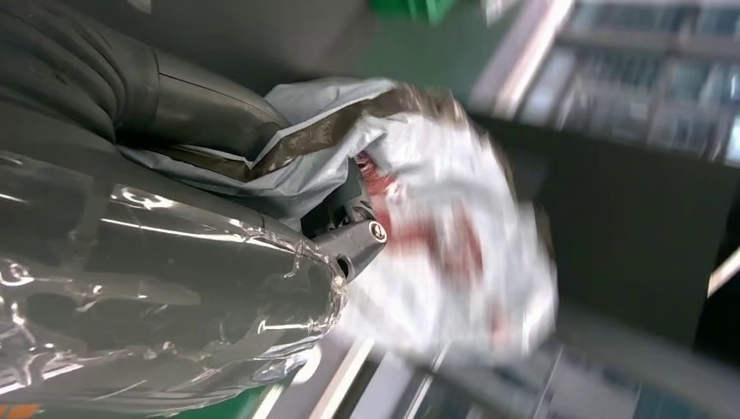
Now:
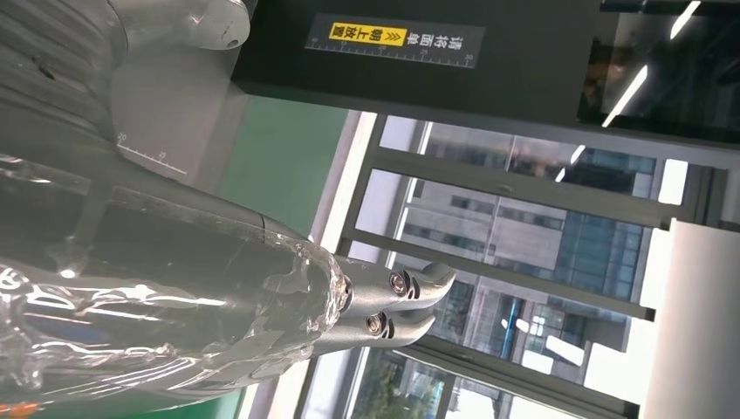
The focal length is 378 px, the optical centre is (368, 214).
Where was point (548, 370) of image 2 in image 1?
out of view
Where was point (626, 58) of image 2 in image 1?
out of view
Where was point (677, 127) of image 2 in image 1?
out of view
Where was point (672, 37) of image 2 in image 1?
out of view
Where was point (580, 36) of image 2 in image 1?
[722, 195]
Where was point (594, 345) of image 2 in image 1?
out of view
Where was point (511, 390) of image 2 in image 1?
out of view
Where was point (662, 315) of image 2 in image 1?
out of view
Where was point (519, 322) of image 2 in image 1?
out of view
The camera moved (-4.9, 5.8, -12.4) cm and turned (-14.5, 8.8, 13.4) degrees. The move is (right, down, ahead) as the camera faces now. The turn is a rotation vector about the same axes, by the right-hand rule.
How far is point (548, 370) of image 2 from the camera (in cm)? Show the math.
Same point in image 1: out of view, so can't triangulate
Estimated depth ≈ 206.0 cm
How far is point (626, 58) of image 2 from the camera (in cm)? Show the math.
Same point in image 1: out of view, so can't triangulate
Estimated depth ≈ 30.4 cm
